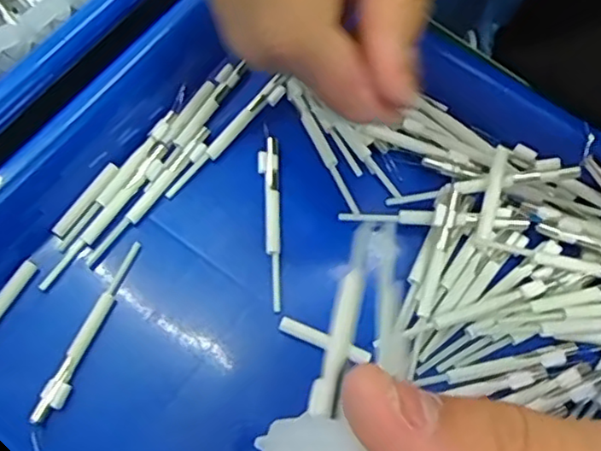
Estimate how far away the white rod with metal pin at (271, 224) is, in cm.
24.1
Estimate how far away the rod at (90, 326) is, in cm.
22.3
